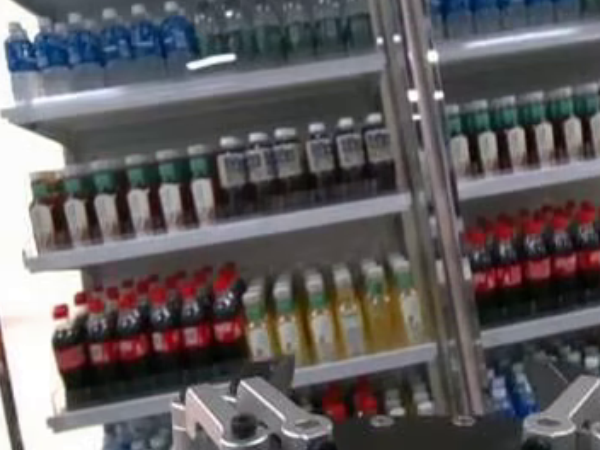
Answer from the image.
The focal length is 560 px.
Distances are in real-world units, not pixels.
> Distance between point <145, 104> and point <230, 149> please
0.21 meters
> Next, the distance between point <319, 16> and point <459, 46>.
0.34 meters
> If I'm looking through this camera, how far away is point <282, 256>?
1.61 meters
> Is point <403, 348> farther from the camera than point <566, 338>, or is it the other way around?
point <566, 338>
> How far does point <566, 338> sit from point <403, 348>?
0.54 meters
